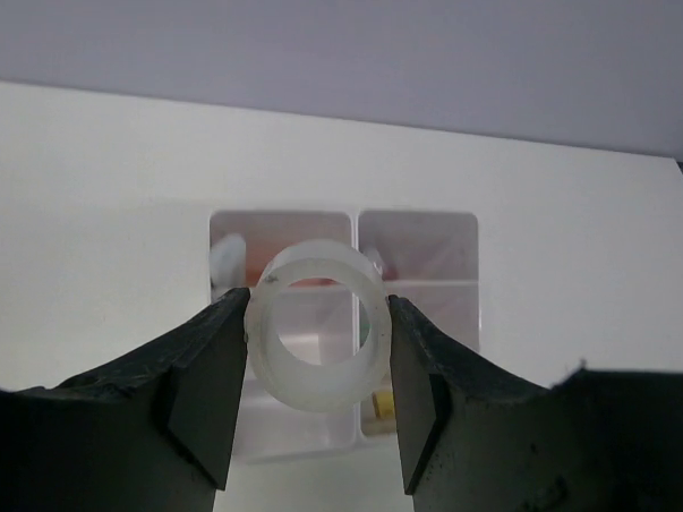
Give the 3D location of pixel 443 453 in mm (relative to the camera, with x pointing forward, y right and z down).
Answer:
(71, 16, 32)

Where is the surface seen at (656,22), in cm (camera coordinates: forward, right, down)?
(43.4, 30.8, -22.9)

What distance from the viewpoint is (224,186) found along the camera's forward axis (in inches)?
17.45

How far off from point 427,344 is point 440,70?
43.4 centimetres

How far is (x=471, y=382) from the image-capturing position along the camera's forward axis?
0.076m

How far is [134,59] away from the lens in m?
0.423

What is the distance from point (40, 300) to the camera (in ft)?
1.163

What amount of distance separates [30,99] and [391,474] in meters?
0.490

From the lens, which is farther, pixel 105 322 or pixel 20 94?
pixel 20 94

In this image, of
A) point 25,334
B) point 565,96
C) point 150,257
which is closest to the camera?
point 25,334

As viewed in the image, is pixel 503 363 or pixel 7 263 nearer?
pixel 7 263

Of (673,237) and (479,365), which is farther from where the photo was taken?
(673,237)

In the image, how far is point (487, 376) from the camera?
0.264 feet

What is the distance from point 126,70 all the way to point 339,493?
434 mm

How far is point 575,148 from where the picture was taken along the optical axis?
1.972 feet

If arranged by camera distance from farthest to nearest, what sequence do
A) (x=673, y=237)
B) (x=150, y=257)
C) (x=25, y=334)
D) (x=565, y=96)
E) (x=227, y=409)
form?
(x=673, y=237) → (x=565, y=96) → (x=150, y=257) → (x=25, y=334) → (x=227, y=409)

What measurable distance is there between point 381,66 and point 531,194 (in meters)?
0.242

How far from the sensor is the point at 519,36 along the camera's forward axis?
0.437 m

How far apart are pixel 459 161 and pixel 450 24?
16.4 centimetres

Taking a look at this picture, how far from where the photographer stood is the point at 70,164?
0.414 m

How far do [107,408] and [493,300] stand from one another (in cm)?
44.7

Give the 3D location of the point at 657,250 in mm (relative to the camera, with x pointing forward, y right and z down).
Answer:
(551, 393, -6)

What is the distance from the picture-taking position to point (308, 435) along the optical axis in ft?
1.170
